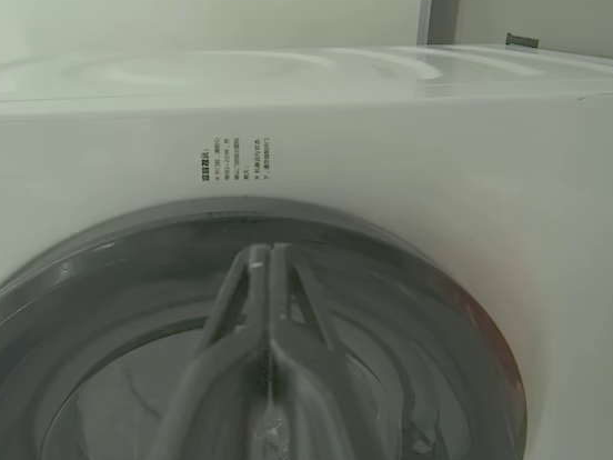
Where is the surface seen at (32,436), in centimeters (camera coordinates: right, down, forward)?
(-21.1, 15.9, 41.0)

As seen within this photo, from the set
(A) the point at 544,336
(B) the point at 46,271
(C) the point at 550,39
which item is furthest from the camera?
(C) the point at 550,39

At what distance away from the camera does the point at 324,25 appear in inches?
37.41

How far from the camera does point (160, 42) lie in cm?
90.8

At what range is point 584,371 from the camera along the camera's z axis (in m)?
0.51

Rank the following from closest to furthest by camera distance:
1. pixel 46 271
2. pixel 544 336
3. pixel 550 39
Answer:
pixel 46 271 < pixel 544 336 < pixel 550 39

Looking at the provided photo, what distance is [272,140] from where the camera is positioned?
1.244 ft

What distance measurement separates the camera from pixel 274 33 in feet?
3.08

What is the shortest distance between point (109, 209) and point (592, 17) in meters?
0.64

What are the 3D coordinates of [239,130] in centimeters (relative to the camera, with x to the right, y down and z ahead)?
(-4.6, -6.7, 37.3)

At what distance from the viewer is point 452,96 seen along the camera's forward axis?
1.306 ft

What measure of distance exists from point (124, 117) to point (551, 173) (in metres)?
0.32

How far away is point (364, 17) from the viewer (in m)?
0.96

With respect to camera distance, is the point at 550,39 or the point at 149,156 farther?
the point at 550,39

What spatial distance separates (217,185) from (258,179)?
0.03 metres

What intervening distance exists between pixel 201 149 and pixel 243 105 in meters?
0.04

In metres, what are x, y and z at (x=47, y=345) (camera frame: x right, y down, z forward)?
(-0.184, 0.081, 0.380)

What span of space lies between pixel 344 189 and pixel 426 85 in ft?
0.41

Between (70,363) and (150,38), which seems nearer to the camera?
(70,363)

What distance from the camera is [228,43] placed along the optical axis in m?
0.93

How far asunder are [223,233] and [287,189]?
0.06 m

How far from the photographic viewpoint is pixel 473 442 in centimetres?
46.5
